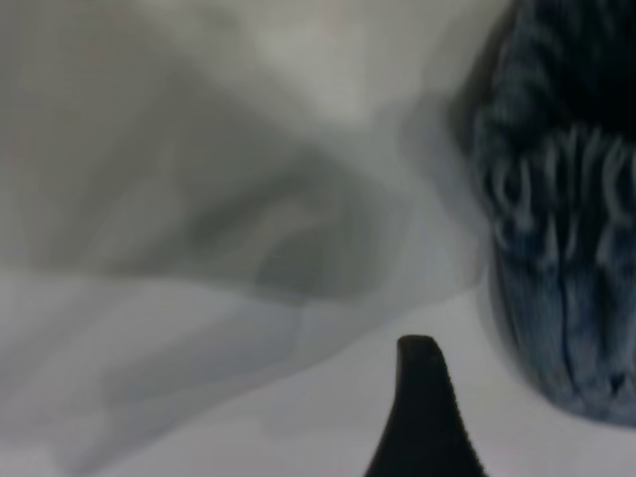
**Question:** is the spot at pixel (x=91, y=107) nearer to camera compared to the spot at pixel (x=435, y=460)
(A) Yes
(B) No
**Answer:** B

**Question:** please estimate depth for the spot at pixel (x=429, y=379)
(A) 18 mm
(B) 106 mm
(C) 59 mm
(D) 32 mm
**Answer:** B

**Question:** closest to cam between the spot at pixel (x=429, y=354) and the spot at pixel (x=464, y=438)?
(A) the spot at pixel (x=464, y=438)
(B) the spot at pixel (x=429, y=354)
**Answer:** A

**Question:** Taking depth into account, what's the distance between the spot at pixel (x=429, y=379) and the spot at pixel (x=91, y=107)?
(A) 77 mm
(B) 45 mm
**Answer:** A

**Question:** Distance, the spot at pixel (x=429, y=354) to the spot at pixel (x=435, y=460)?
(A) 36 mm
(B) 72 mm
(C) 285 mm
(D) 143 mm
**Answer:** A

